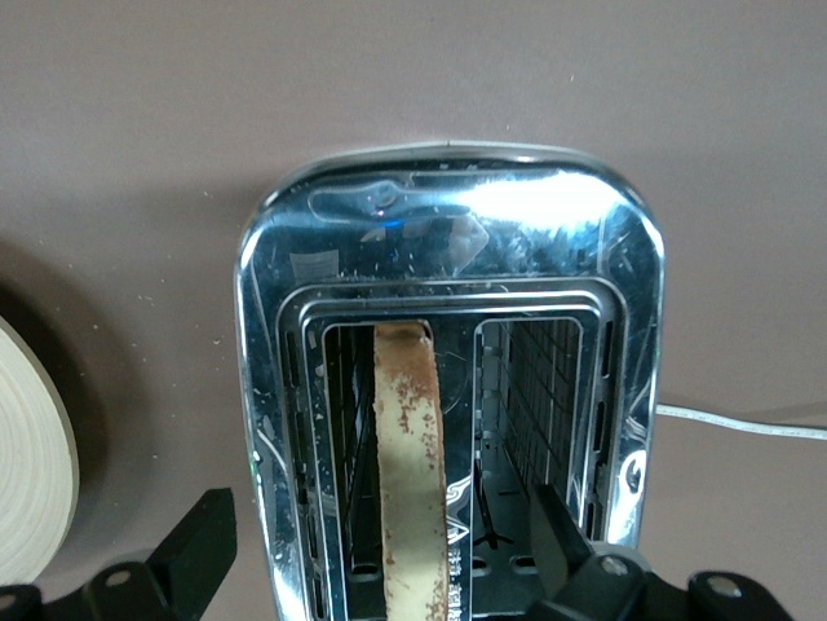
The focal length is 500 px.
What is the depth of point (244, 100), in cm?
31.7
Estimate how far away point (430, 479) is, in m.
0.151
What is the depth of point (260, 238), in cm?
16.3
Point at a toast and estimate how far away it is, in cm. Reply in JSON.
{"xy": [411, 466], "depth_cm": 15.0}
